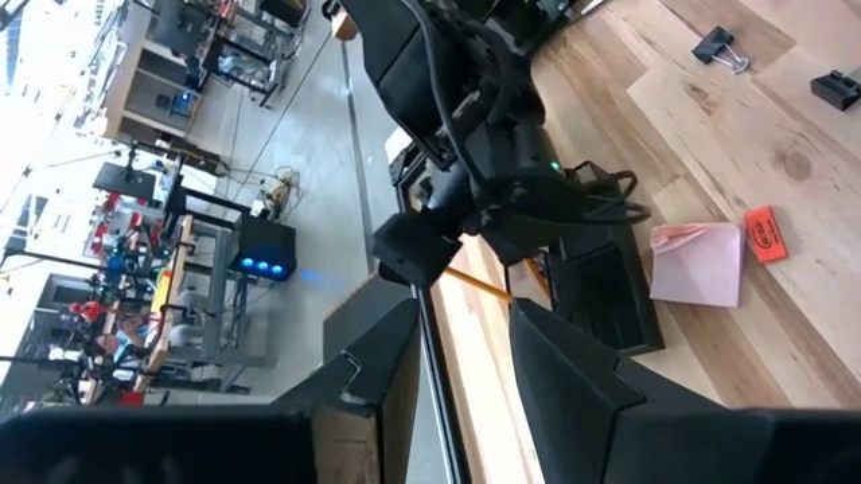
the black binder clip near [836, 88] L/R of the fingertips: right
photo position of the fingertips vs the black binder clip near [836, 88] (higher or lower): lower
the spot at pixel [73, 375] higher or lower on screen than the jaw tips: lower
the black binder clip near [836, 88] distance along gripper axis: 28.5cm
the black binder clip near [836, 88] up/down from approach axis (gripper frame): up 5.6cm
